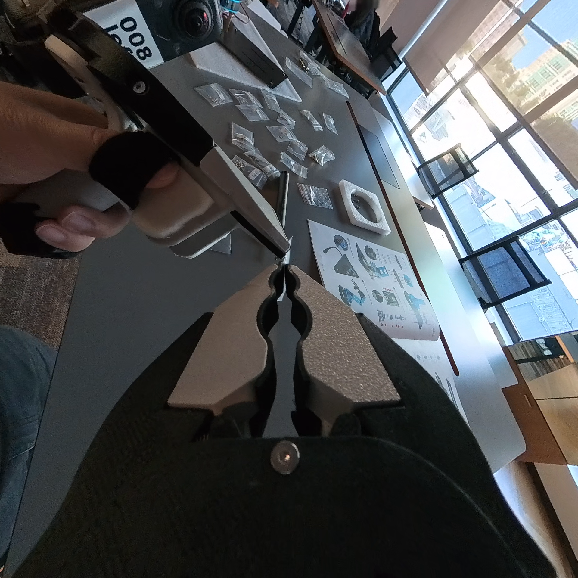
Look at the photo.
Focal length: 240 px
Tell me if the spot at pixel 318,13 is farther away than the spot at pixel 457,128. Write 1 for yes and 0 for no.
0
Which object lies further away from the lens, the spot at pixel 200,28 or the spot at pixel 173,210?
the spot at pixel 200,28
What distance separates the spot at pixel 489,353 from the camera?
about 1519 mm
What's the depth to the spot at pixel 206,409?
about 63 mm
